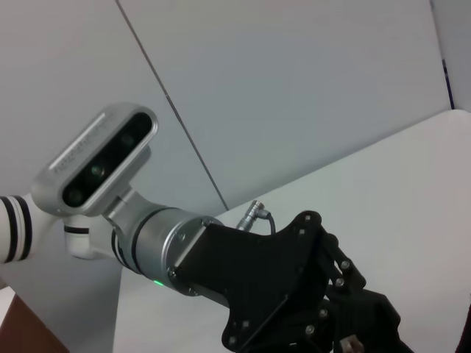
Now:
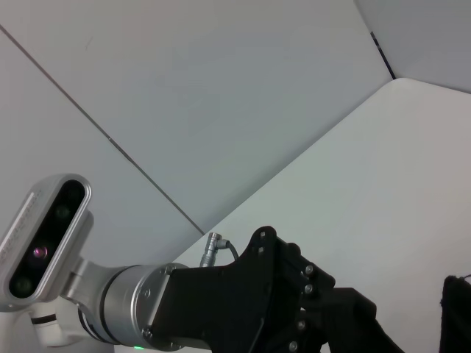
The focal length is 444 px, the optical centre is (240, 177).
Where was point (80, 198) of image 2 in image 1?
[145, 132]
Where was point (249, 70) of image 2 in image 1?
[315, 63]
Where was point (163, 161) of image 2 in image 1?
[209, 129]
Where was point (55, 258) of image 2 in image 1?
[110, 179]
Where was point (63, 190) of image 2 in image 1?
[133, 120]
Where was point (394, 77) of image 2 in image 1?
[453, 107]
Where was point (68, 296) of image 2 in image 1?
[109, 216]
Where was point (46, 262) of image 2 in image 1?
[101, 180]
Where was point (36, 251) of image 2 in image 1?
[94, 168]
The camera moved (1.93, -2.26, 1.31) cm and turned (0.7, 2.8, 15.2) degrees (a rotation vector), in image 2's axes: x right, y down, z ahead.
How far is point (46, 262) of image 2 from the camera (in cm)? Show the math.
Match in image 1: (101, 180)
Lens distortion: small
With the camera's turn undone = (101, 180) rotated by (-0.7, -2.8, -15.2) degrees = (83, 225)
Shift in x = 83 - 46 = 37 px
Pixels from centre = 83 - 240 = -157 px
Depth = (focal length * move right - pixels from centre * move ahead) / shift = (444 * 1.93 - (-157) * 1.31) / 37 = (856.92 - (-205.67)) / 37 = 1062.59 / 37 = 28.7 cm
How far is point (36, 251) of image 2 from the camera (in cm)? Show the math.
Match in image 1: (94, 168)
Lens distortion: small
With the camera's turn undone = (94, 168) rotated by (-0.7, -2.8, -15.2) degrees = (73, 215)
Shift in x = 73 - 36 = 37 px
Pixels from centre = 73 - 240 = -167 px
Depth = (focal length * move right - pixels from centre * move ahead) / shift = (444 * 1.93 - (-167) * 1.31) / 37 = (856.92 - (-218.77)) / 37 = 1075.69 / 37 = 29.1 cm
